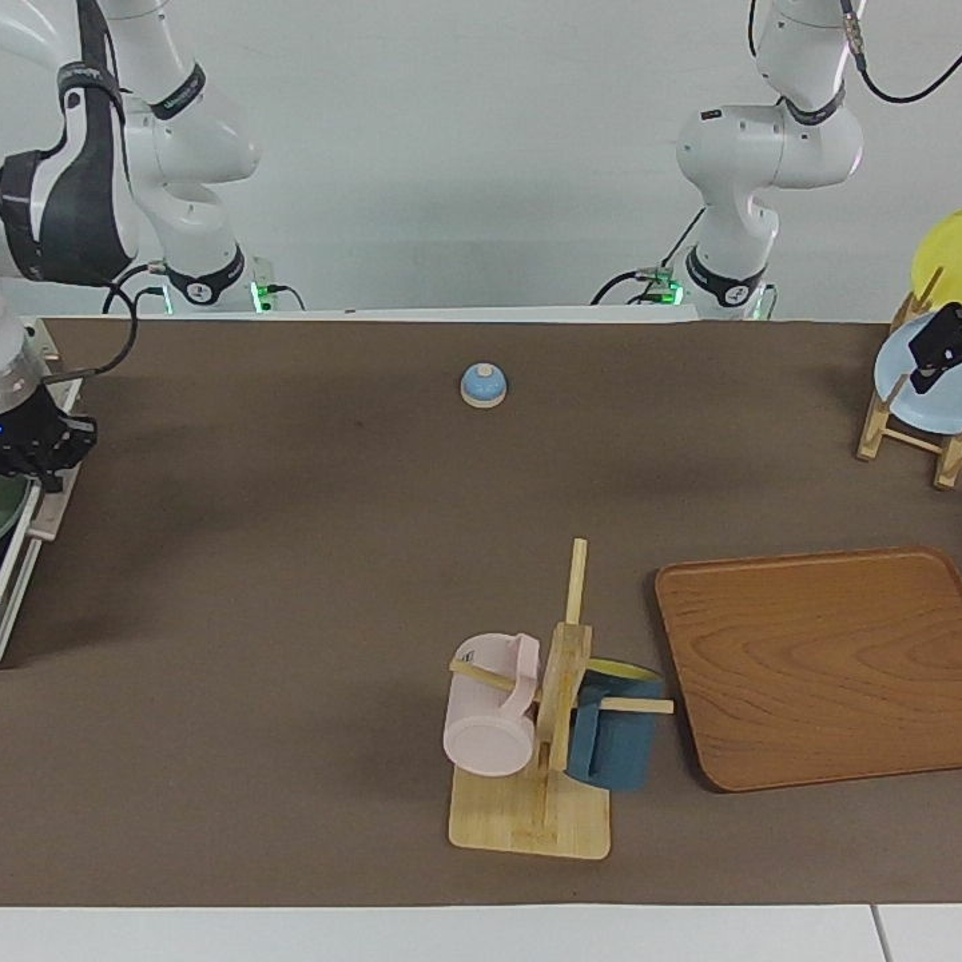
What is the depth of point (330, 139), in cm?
167.0
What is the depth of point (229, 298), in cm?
130.7
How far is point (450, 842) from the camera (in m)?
0.81
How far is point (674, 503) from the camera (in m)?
1.06
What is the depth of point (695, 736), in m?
0.87
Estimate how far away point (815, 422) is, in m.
1.14
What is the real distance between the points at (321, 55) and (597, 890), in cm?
145.0
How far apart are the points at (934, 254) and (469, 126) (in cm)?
91.9
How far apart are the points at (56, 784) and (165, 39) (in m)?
0.86
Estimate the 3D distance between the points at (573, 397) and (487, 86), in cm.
78.6
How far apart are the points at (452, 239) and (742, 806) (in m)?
1.40
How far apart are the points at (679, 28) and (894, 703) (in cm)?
123.2
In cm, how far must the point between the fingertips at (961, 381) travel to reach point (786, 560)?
30.7
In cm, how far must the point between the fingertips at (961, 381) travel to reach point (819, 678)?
35.3
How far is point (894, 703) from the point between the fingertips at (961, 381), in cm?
36.2
